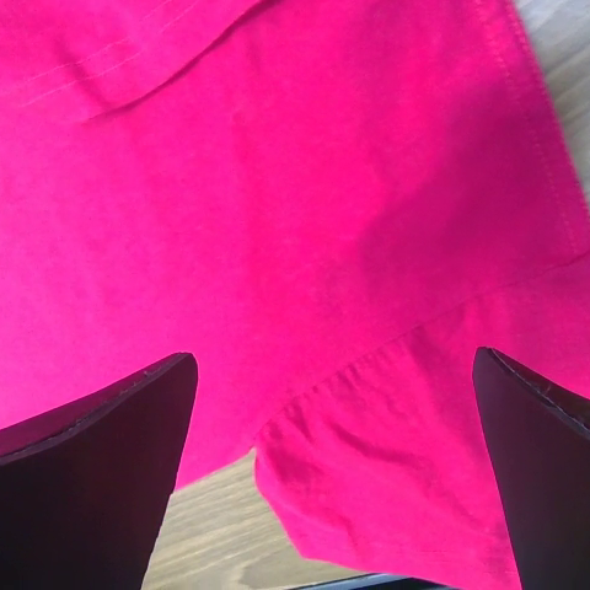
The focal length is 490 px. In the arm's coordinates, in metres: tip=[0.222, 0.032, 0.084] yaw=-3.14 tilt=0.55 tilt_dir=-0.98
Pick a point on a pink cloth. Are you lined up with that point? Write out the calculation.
Pink cloth: pixel (316, 196)
Spot straight below the gripper: (385, 287)
Offset right in the image ≈ -0.028 m
Offset up in the image ≈ 0.037 m
Image right, in the arm's axes = (cos(yaw), sin(yaw)) = (cos(-3.14), sin(-3.14)) = (-1.000, -0.002)
Image up, in the arm's axes = (-sin(yaw), cos(yaw)) = (0.002, -1.000)
Move = offset right × image right + offset up × image up = -0.028 × (-1.000, -0.002) + 0.037 × (0.002, -1.000) = (0.028, -0.037) m
Target = tip + move = (0.222, 0.032) + (0.028, -0.037) = (0.250, -0.005) m
Distance to move = √(0.028² + (-0.037)²) = 0.046 m
Lined up (within 0.02 m)? 0.046 ≥ 0.02, so no
